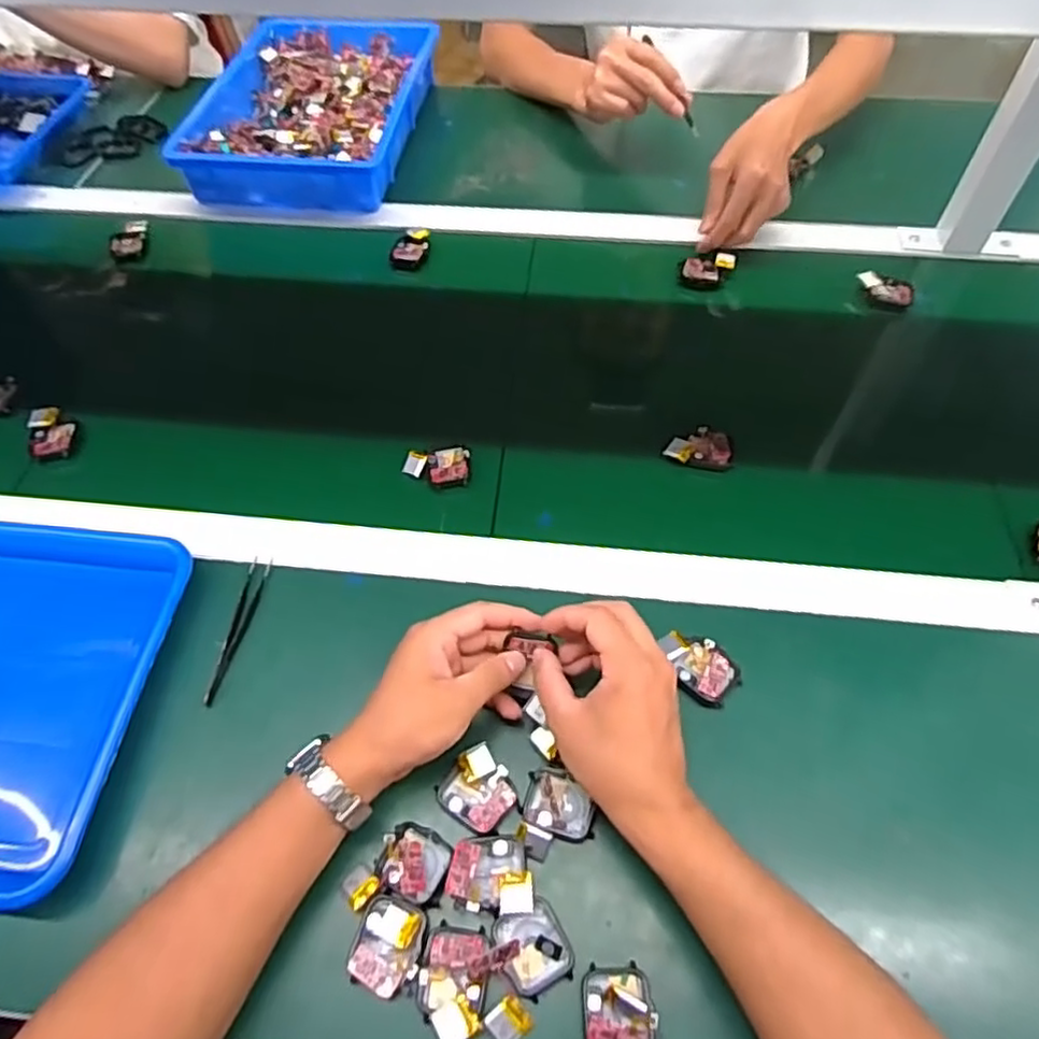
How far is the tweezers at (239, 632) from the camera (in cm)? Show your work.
Edge pixels: (262, 563), (212, 704)
Actual span across the line of sight ~ 11.2 cm
Apparent span = sqrt((262 - 212)**2 + (704 - 563)**2) = 150 px
Focal length ~ 710 px
Distance from the camera = focal length * actual span / apparent span = 710 * 11.2 / 150 = 53.0 cm
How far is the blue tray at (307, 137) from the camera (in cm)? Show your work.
Edge pixels: (174, 130), (413, 128)
Actual span across the line of sight ~ 30.6 cm
Apparent span = sqrt((413 - 174)**2 + (130 - 128)**2) = 239 px
Distance from the camera = focal length * actual span / apparent span = 710 * 30.6 / 239 = 90.9 cm
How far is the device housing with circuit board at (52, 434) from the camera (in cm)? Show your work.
Edge pixels: (52, 406), (52, 461)
Actual span across the line of sight ~ 4.8 cm
Apparent span = 461 - 406 = 55 px
Distance from the camera = focal length * actual span / apparent span = 710 * 4.8 / 55 = 62.0 cm
